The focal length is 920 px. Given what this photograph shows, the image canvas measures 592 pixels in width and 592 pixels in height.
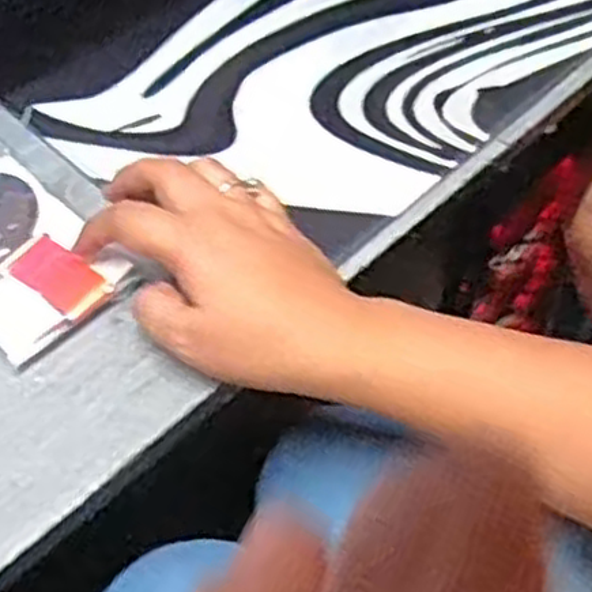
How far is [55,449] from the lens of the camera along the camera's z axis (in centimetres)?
40.2

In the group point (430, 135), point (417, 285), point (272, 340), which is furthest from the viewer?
point (417, 285)

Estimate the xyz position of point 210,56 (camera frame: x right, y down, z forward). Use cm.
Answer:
(-5.3, -14.7, 55.2)

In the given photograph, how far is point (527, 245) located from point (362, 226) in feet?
1.215

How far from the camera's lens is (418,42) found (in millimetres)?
554

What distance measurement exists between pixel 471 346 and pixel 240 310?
9.9 centimetres

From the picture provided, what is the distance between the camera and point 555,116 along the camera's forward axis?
52.1cm

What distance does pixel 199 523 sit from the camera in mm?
597

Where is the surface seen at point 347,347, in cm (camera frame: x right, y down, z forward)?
(2.2, 2.1, 38.5)

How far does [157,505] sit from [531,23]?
0.383m

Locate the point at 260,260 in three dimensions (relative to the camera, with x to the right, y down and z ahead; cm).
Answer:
(-1.5, -1.6, 39.7)

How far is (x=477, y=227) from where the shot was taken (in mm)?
793

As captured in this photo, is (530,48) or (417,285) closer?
(530,48)

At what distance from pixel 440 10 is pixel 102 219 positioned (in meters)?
0.281

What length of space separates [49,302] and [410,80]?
0.243m

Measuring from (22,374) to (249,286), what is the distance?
118mm

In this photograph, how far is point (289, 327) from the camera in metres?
0.386

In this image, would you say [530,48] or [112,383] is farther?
[530,48]

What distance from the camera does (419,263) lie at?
80.5 centimetres

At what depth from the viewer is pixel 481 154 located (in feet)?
1.617

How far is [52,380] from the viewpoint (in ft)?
1.383

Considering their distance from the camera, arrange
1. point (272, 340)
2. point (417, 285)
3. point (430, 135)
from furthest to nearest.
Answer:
1. point (417, 285)
2. point (430, 135)
3. point (272, 340)

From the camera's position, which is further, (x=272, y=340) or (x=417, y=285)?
(x=417, y=285)
